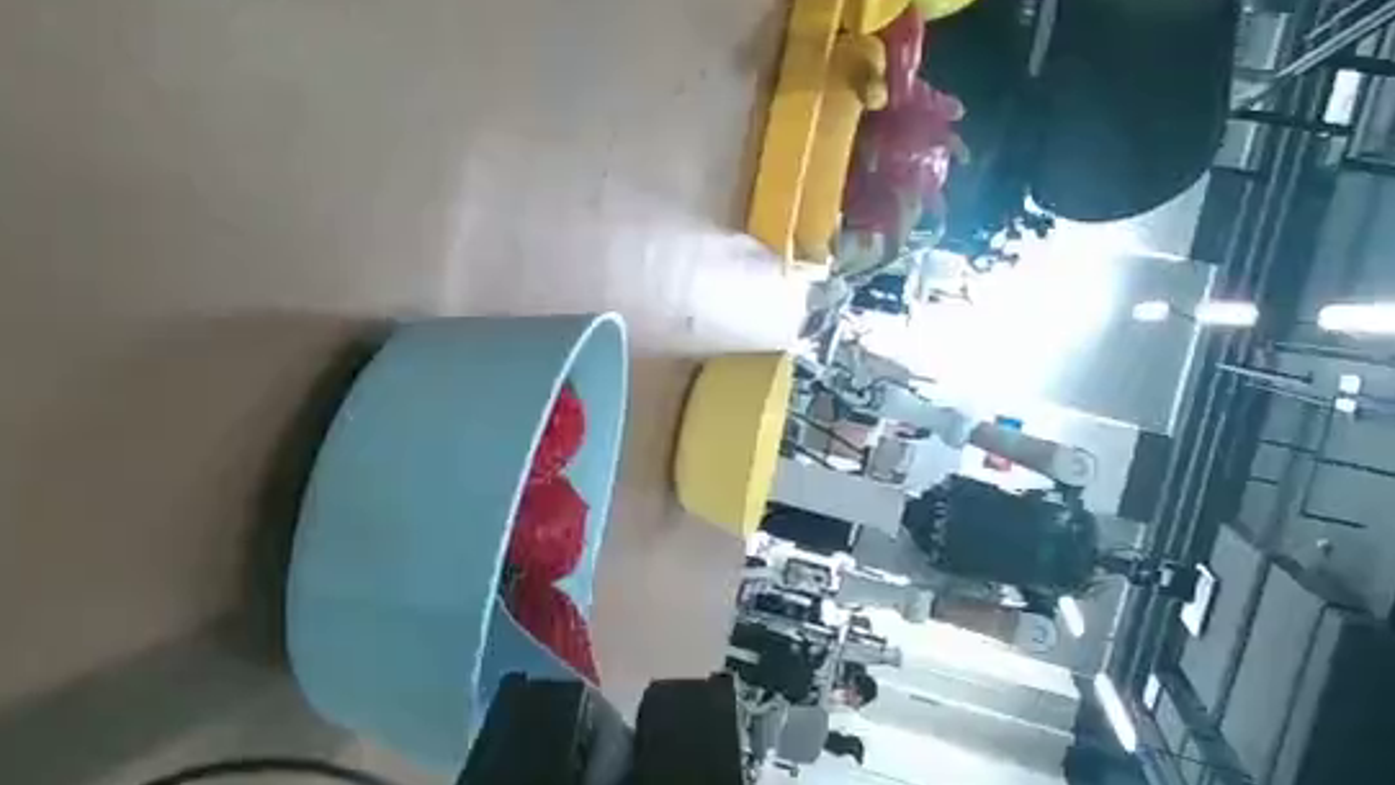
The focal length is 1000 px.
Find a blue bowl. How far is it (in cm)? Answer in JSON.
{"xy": [402, 642], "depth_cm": 18.2}
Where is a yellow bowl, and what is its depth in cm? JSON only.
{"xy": [734, 418], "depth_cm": 55.3}
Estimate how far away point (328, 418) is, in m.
0.218
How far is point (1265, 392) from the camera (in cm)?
639.2
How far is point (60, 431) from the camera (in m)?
0.149
